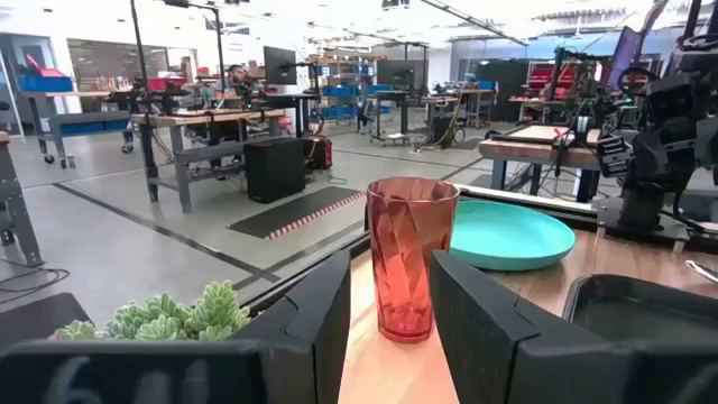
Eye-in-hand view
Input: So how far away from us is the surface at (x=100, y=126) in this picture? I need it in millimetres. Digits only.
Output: 4989
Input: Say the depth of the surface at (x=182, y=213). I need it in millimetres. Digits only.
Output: 3288
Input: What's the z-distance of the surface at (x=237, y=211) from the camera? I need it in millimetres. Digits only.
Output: 3393
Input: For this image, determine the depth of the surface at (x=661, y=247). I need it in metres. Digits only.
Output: 0.596
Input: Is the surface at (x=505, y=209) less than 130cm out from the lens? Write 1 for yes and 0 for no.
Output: 1
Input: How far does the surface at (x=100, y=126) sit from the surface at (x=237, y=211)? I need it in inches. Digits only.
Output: 124.0
